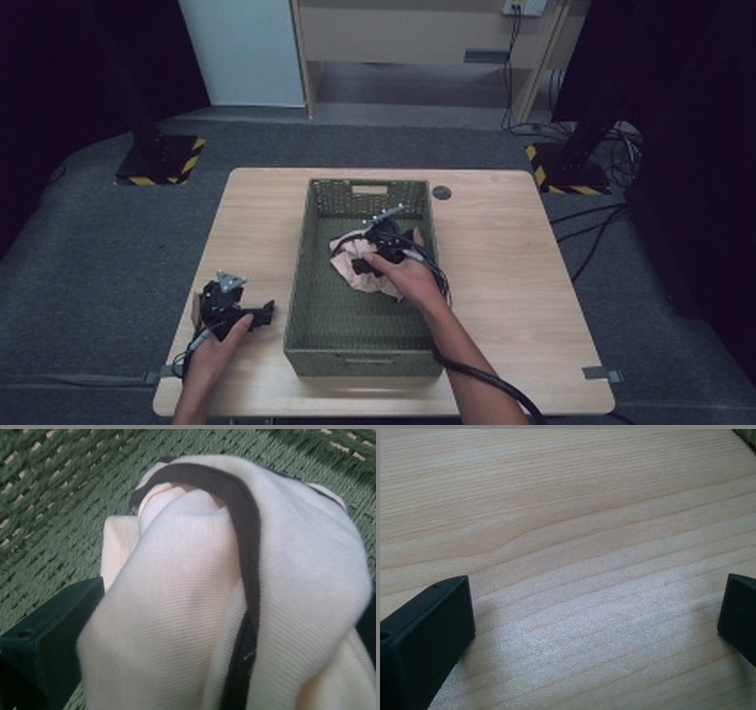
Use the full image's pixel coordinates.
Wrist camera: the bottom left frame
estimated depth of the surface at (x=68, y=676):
69 mm
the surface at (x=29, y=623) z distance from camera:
64 mm
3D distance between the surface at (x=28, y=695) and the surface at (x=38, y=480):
130 mm
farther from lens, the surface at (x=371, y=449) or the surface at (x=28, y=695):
The surface at (x=371, y=449)
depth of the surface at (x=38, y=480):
151 mm
